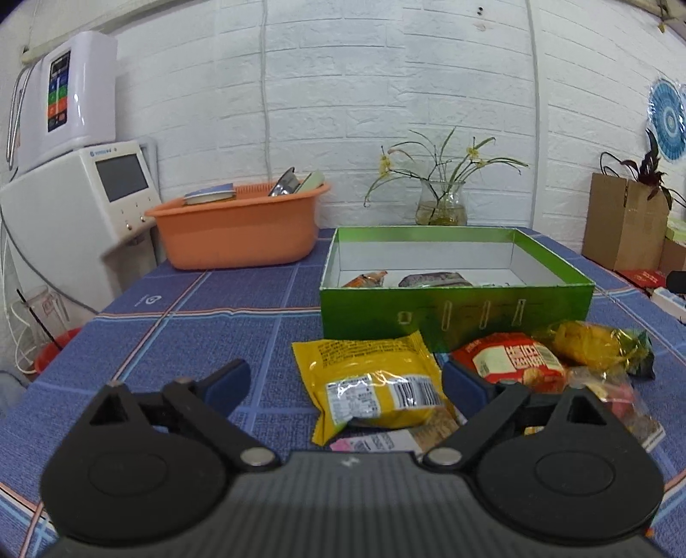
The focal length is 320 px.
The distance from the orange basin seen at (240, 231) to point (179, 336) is 20.0 centimetres.
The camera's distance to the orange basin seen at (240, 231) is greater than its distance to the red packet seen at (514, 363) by 24.7 centimetres.
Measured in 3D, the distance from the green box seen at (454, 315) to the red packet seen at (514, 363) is 7.2 centimetres.
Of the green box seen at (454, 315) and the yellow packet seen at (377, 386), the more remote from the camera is the green box.
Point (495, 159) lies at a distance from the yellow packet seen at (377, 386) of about 53.5 centimetres.
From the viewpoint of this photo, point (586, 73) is 56.0 centimetres away.
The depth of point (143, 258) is 64.5 centimetres.
